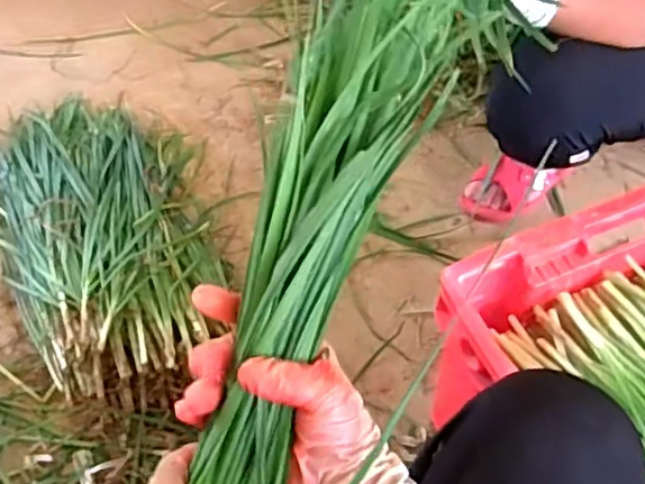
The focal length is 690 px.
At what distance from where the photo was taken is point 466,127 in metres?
1.22

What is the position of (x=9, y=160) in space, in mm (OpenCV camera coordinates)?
(-522, -137, 1131)

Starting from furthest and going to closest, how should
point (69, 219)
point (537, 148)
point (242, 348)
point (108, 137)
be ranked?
point (108, 137) > point (69, 219) > point (537, 148) > point (242, 348)

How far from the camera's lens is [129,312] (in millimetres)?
879

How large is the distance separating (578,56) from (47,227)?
2.370ft

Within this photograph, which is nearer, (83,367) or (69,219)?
(83,367)

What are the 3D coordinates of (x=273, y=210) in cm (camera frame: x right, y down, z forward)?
(-3.0, -1.9, 42.1)

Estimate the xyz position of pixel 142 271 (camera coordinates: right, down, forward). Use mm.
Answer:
(-244, 40, 925)

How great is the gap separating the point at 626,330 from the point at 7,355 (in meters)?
0.79

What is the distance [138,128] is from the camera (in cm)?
120.6

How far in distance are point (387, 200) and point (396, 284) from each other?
15.5cm

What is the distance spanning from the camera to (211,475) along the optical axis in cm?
42.6

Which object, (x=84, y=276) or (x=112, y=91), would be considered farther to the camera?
(x=112, y=91)

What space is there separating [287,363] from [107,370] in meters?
0.52

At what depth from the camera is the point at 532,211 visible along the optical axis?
3.652ft

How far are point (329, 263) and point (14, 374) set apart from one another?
25.80 inches

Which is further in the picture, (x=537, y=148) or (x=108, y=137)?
(x=108, y=137)

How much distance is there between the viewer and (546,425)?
444 mm

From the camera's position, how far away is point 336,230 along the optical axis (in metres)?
0.44

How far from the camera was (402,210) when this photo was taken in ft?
3.69

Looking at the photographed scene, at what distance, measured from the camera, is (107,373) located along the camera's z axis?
0.86 meters

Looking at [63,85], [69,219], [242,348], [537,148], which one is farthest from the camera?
[63,85]

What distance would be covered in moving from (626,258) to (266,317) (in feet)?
1.49
